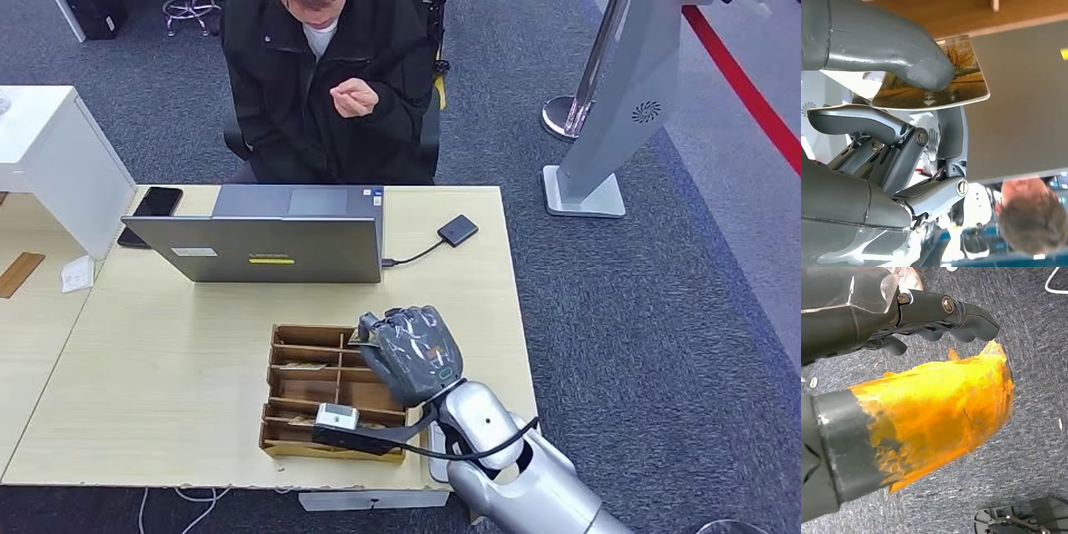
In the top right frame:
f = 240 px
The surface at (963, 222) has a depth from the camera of 77.5 in.
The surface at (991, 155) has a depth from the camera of 10.7 in.
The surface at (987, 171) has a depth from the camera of 10.5 in.
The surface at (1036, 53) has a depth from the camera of 11.9 in.
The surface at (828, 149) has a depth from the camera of 52.8 in.
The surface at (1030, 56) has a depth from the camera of 12.0 in.
